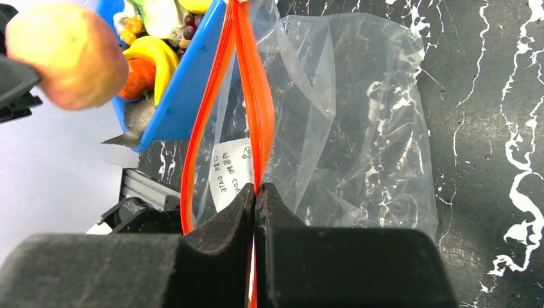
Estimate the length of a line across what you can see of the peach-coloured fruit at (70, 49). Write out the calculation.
Physical span ≈ 6.2 cm
Edge pixels: (42, 78), (102, 19)
Apparent span = √((102 − 42)² + (78 − 19)²) = 84 px
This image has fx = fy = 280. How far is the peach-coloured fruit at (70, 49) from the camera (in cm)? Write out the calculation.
Distance = focal length × physical span ÷ apparent span = 280 × 6.2 ÷ 84 = 20.7 cm
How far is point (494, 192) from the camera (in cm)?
25.4
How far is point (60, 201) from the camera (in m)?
0.633
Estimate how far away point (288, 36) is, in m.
0.413
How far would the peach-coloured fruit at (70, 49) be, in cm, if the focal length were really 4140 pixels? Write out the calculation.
Distance = focal length × physical span ÷ apparent span = 4140 × 6.2 ÷ 84 = 305.6 cm
